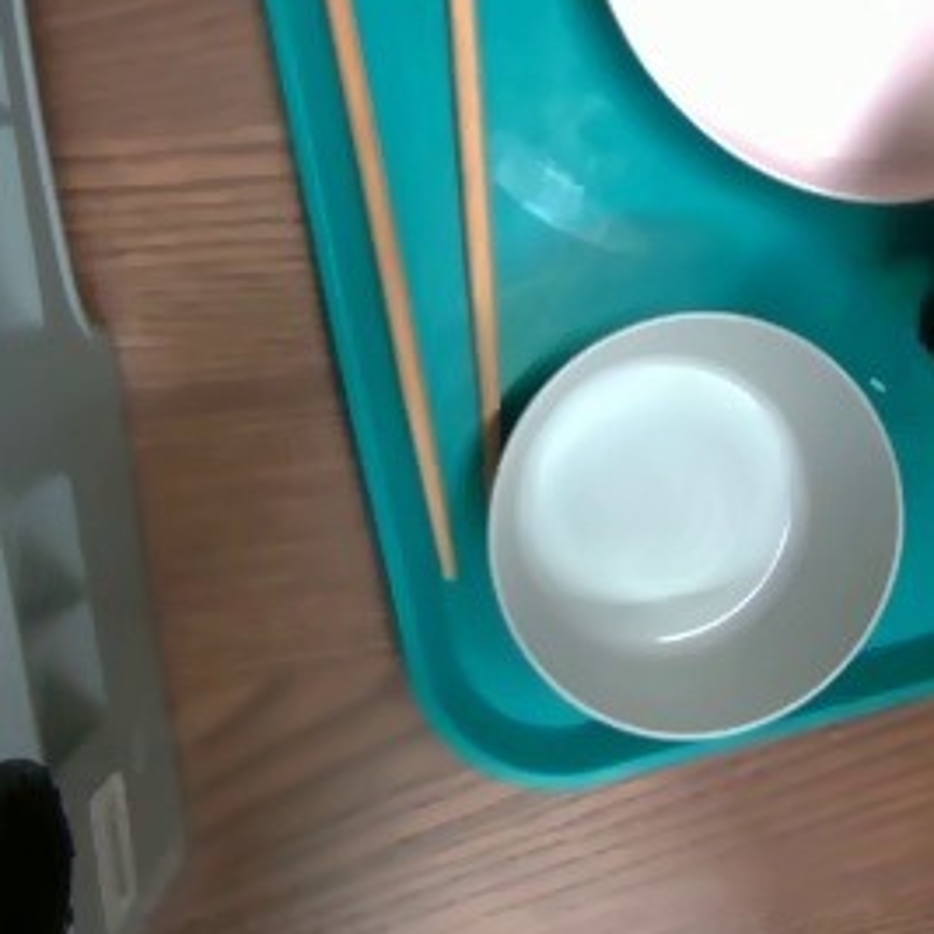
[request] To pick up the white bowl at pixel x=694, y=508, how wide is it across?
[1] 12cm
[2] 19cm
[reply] [1]
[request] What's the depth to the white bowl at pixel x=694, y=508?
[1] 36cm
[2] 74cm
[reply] [1]
